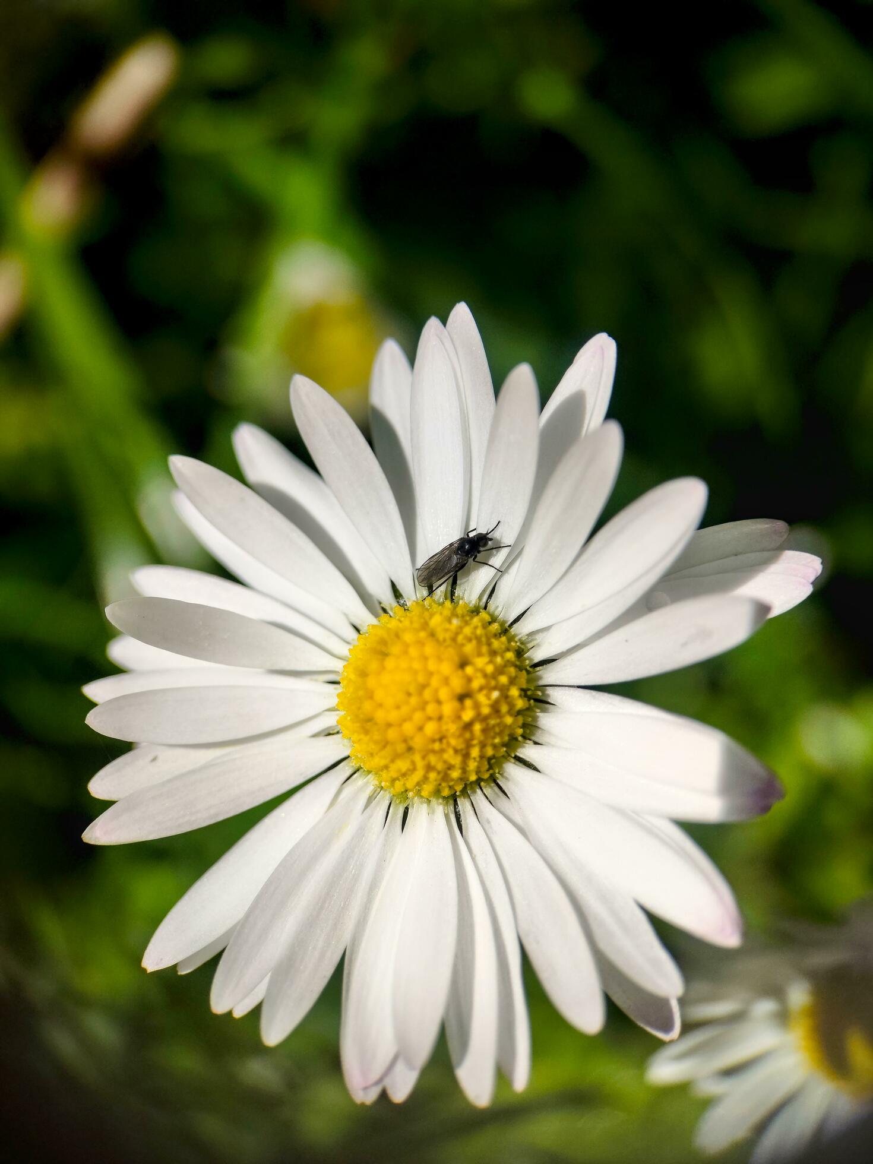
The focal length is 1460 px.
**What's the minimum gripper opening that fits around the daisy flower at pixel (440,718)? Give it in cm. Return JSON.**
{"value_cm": 2.4}

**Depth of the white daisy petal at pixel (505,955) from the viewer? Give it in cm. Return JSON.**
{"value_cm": 4.3}

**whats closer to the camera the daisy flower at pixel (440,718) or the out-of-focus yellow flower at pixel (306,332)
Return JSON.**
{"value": "daisy flower"}

